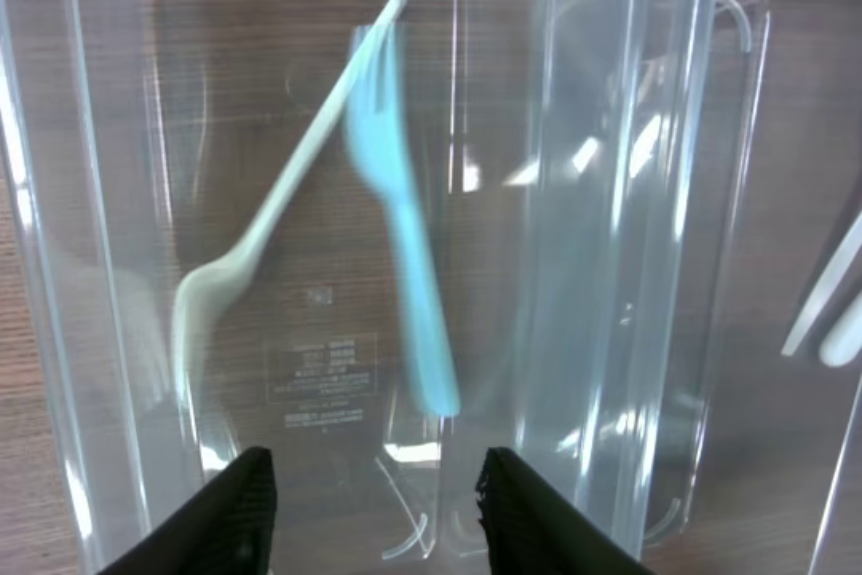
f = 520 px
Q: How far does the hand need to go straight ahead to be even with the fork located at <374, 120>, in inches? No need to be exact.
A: Estimated 6 in.
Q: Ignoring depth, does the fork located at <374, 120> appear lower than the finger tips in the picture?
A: No.
